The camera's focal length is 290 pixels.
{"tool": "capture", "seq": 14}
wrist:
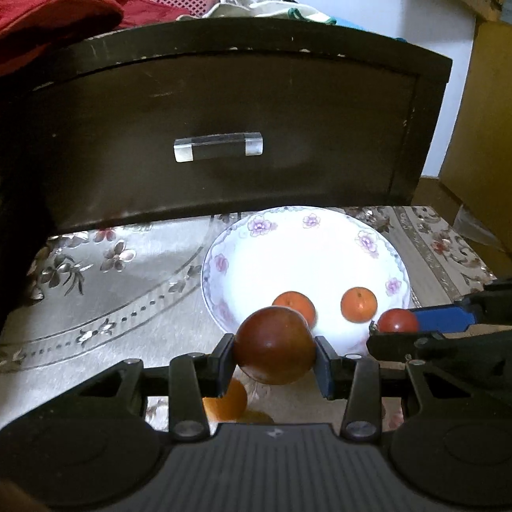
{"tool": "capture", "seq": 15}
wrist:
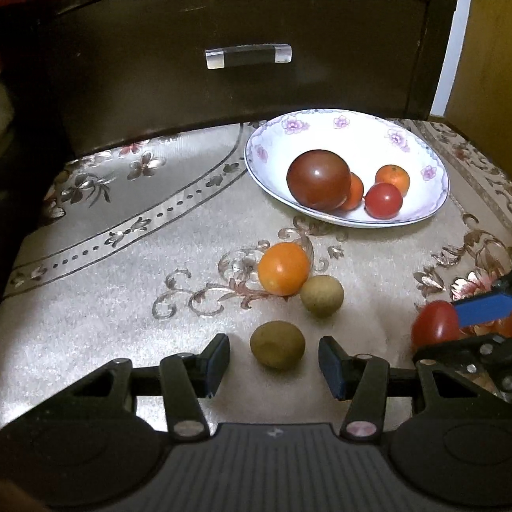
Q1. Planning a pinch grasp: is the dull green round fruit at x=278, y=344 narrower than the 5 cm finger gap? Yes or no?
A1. yes

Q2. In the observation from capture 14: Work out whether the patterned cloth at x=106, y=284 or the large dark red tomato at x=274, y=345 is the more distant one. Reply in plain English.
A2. The patterned cloth, by depth.

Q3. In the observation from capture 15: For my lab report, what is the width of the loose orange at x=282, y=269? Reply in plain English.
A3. About 2.9 cm, judging by the image.

